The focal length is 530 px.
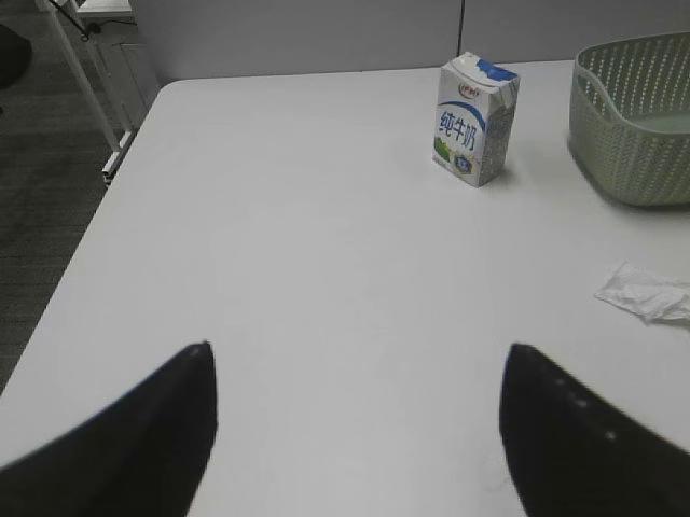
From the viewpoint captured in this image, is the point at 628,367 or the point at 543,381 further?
the point at 628,367

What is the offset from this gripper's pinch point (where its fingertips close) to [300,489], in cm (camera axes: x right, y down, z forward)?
(-3.0, 12.4, 21.4)

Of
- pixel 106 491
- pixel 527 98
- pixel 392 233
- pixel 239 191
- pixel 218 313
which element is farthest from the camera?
pixel 527 98

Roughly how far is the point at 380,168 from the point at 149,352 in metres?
0.286

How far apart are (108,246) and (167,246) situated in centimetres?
5.7

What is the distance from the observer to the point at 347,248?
477 mm

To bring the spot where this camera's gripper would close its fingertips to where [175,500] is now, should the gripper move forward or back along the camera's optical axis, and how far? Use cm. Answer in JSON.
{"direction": "back", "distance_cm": 2.3}

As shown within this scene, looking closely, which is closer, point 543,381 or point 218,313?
point 543,381

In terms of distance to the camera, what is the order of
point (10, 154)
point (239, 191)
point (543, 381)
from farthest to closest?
point (10, 154) > point (239, 191) > point (543, 381)

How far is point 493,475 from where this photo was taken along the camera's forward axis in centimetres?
33.2

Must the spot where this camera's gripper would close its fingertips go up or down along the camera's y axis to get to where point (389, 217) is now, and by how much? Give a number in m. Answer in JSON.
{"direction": "up", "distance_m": 0.054}

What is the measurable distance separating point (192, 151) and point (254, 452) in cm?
36.3

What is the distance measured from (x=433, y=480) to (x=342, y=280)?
176 millimetres

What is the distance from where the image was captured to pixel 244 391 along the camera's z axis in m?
0.384

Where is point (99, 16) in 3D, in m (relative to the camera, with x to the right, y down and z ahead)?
(-0.618, -0.565, 1.347)

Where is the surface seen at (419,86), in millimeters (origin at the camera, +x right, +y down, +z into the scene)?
(93, -193, 664)

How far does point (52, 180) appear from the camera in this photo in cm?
167.1

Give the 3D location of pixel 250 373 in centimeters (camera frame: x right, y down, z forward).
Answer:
(-7.0, 9.8, 39.4)

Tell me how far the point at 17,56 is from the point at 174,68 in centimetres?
202.8

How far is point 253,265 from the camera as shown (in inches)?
18.49

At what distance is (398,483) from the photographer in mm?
333

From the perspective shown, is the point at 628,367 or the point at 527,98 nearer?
the point at 628,367

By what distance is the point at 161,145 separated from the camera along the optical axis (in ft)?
2.000

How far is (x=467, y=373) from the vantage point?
383 mm

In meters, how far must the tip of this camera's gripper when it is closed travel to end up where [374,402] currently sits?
0.264

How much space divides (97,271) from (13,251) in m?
1.193

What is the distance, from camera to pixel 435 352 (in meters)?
0.396
